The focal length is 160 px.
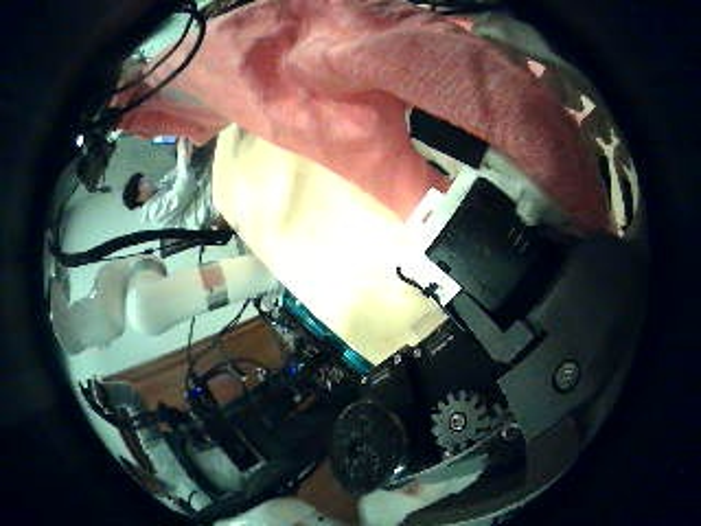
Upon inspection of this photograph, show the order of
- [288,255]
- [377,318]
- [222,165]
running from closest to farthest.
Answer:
[377,318], [288,255], [222,165]

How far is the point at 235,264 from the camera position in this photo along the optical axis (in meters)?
0.294

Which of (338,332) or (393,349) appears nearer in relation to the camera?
(393,349)

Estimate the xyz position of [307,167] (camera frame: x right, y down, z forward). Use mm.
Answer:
(-47, -115, 189)

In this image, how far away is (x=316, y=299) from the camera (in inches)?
8.97

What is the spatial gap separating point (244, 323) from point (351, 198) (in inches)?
69.42

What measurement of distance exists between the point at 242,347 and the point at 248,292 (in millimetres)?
1412

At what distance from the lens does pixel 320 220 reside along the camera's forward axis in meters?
0.194

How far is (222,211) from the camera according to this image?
422 millimetres

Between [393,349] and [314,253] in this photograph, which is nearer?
[393,349]

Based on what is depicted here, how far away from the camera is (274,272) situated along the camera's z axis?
0.284 meters

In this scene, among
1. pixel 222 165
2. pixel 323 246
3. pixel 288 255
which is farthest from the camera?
pixel 222 165

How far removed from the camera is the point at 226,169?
362mm

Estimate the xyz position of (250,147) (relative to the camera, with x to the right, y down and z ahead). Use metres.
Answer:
(-0.193, -0.226, 0.267)

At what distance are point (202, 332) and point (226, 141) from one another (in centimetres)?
161.1

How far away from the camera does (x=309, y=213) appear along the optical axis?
20.2cm

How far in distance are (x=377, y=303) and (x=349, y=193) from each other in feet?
0.390

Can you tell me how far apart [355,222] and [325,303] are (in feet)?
0.385

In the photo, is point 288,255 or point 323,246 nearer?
point 323,246

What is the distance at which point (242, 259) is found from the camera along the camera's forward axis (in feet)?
1.022

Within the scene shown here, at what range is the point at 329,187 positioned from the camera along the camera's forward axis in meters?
0.177

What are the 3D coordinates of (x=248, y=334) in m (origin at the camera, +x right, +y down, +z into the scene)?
(-0.932, 0.731, 1.365)

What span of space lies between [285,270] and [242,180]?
237 mm
